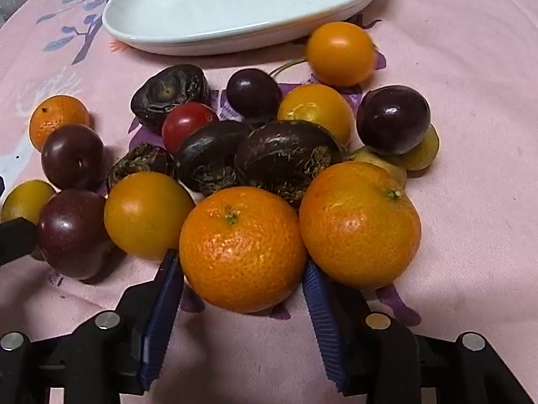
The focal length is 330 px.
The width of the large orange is 1.6 inches.
